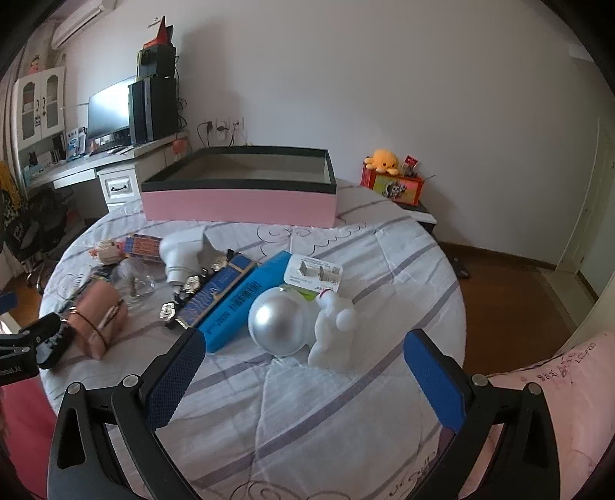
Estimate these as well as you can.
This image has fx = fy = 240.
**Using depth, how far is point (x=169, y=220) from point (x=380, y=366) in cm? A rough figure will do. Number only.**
32

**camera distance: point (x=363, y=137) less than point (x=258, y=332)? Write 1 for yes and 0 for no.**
0

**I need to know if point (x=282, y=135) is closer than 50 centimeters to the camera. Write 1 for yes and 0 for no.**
0

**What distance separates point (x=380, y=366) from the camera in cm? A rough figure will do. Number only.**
15

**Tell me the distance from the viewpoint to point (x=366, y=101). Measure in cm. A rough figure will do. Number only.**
105

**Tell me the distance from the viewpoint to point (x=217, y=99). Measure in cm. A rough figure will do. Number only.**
106

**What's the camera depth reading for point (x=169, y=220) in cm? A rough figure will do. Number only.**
30

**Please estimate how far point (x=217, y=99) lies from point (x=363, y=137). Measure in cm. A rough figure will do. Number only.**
88

